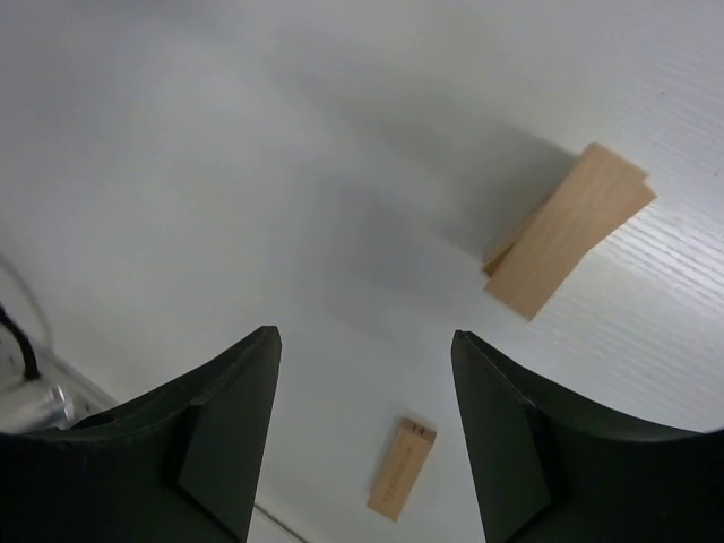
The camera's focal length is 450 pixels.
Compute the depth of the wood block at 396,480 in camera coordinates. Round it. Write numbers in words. Thirty-two centimetres.
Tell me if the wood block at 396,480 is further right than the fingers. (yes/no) Yes.
